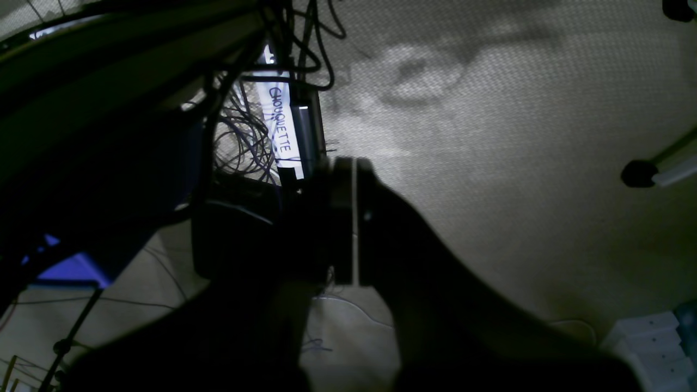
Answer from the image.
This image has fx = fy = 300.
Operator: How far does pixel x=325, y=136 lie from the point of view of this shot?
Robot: 72.9 centimeters
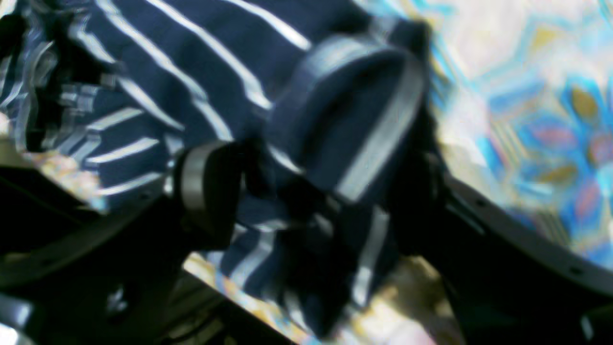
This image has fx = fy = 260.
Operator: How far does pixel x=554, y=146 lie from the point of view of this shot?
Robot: 10.3 centimeters
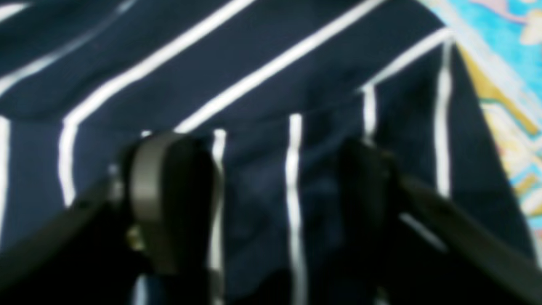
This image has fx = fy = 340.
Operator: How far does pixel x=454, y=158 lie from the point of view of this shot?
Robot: 12.2 centimeters
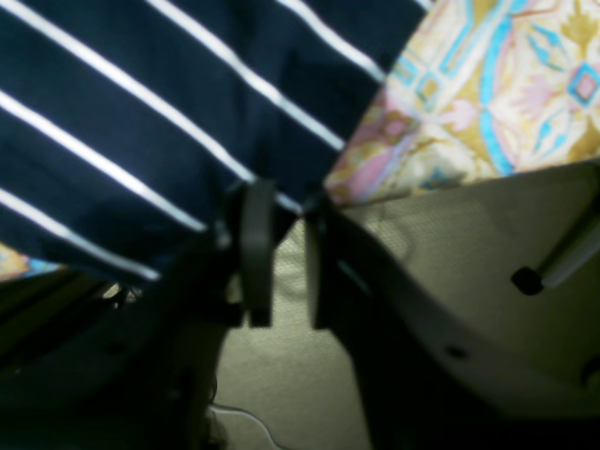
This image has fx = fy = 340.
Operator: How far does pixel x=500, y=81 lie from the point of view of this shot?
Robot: 13.1 centimeters
